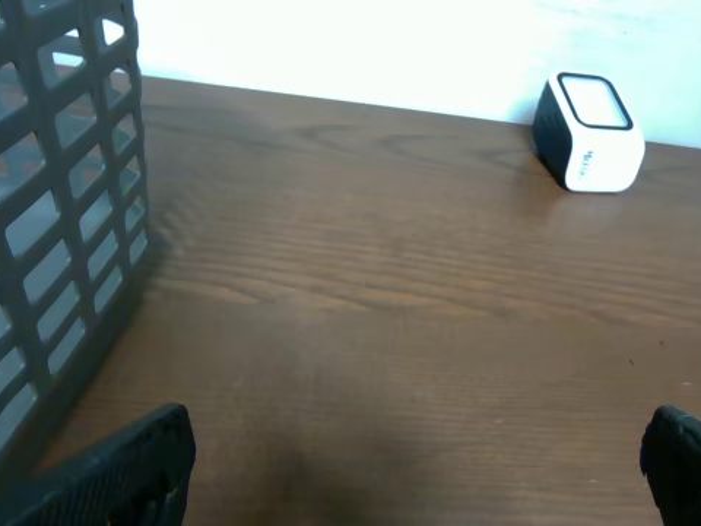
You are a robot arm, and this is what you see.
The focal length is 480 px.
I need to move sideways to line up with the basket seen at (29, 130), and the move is 5.0 in left.
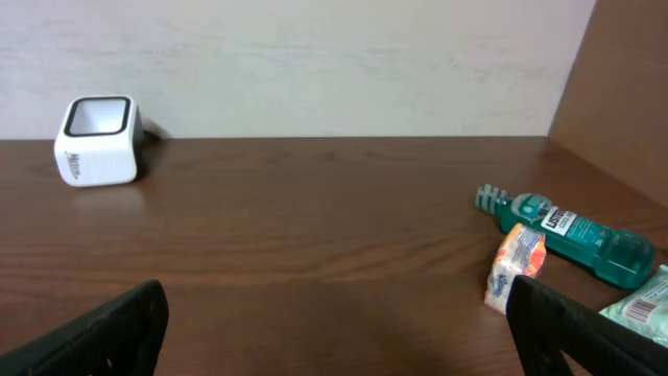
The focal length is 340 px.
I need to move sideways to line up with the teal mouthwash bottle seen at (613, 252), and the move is 11.0 in right.
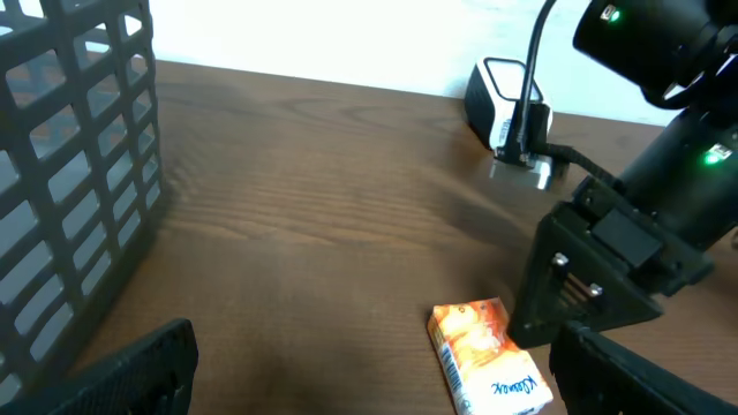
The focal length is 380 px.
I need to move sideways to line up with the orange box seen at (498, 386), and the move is 3.1 in right.
